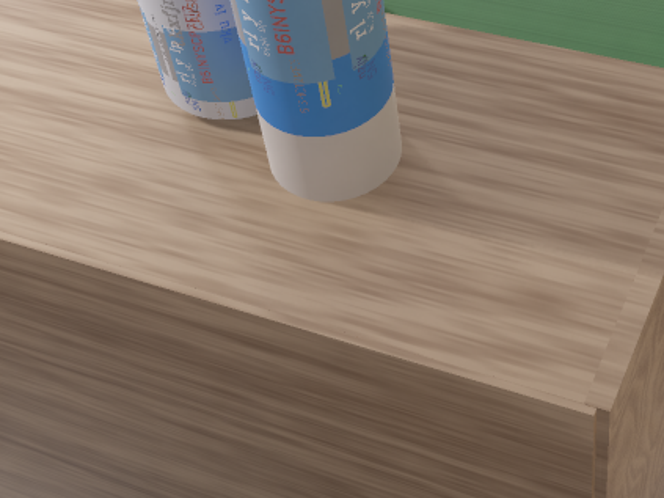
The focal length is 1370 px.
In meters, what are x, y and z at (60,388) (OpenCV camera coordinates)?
(-0.140, 0.072, 0.704)

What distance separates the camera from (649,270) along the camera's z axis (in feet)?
1.80

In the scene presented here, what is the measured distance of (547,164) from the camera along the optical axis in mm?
594

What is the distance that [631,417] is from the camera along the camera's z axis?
0.57 m

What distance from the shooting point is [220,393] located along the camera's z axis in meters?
0.63

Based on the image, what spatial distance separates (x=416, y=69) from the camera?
0.64 metres

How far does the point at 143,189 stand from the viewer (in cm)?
61.6

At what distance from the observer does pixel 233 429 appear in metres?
0.65

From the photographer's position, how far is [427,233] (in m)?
0.58

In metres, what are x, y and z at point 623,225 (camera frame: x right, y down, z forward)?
(0.120, -0.010, 0.566)

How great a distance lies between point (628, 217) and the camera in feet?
1.87
